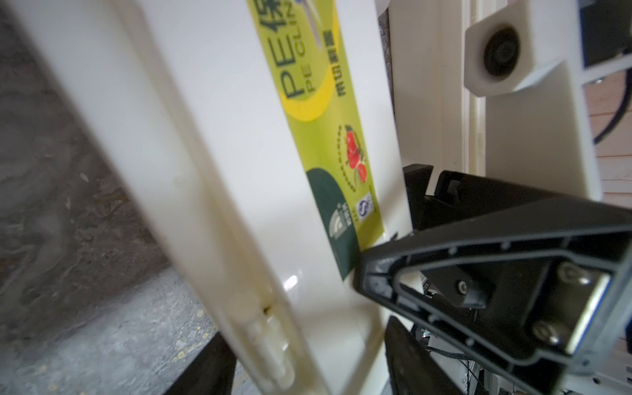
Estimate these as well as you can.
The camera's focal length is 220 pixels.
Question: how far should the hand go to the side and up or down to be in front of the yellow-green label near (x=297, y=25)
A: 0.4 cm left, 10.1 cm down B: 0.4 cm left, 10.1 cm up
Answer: B

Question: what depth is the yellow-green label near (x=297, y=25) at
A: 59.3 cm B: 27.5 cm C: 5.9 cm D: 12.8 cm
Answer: C

